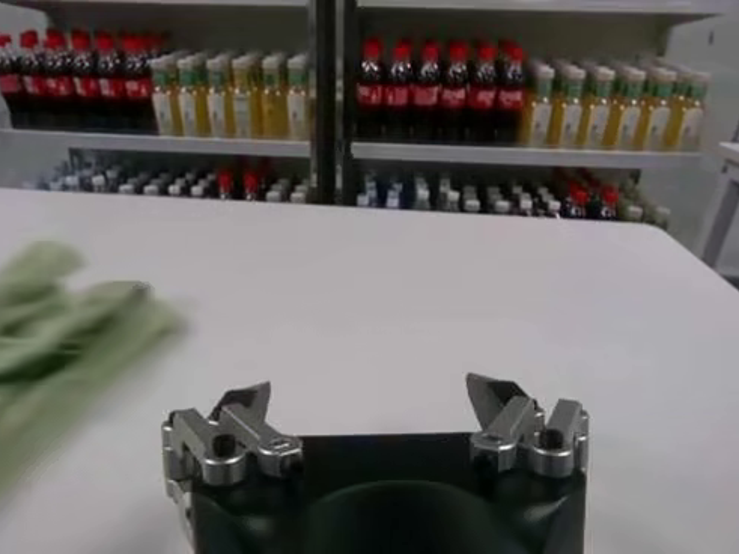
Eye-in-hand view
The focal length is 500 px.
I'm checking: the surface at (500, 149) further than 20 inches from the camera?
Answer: yes
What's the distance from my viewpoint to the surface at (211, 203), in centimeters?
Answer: 63.4
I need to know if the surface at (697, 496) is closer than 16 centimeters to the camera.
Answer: no
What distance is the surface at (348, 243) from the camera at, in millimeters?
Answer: 529
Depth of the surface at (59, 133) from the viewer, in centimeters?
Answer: 131.1
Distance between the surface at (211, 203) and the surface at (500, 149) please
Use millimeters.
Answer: 847
